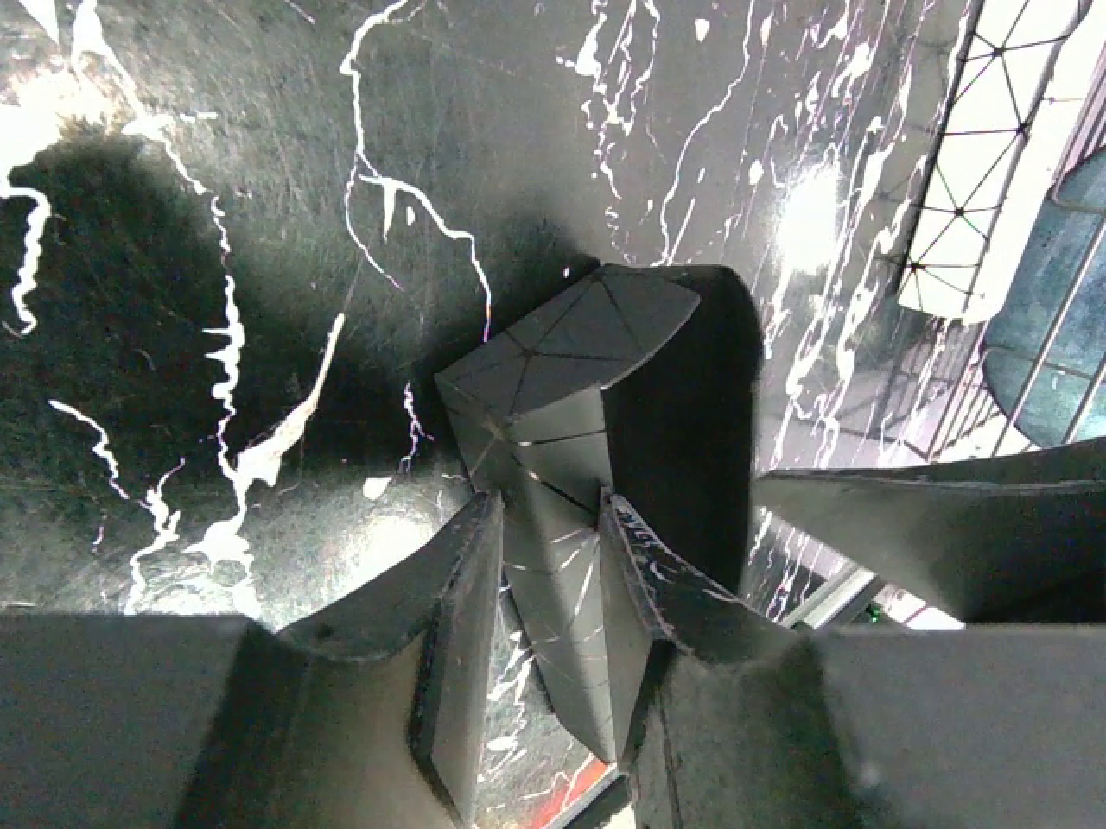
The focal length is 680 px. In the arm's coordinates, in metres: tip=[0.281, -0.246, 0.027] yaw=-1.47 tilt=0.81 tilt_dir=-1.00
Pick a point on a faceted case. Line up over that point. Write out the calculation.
Faceted case: pixel (572, 363)
Spot straight below the gripper: (546, 508)
Offset right in the image ≈ 0.005 m
Offset up in the image ≈ 0.036 m
Image right, in the arm's axes = (cos(yaw), sin(yaw)) = (cos(-1.47), sin(-1.47)) = (0.101, -0.995)
Image up, in the arm's axes = (-sin(yaw), cos(yaw)) = (0.995, 0.101)
Move = offset right · image right + offset up · image up = 0.005 · (0.101, -0.995) + 0.036 · (0.995, 0.101) = (0.036, -0.001) m
New position = tip + move = (0.281, -0.246) + (0.036, -0.001) = (0.317, -0.247) m
Distance to move = √(0.036² + (-0.001)²) = 0.036 m
Lined up to begin with (within 0.02 m)? 0.036 ≥ 0.02, so no
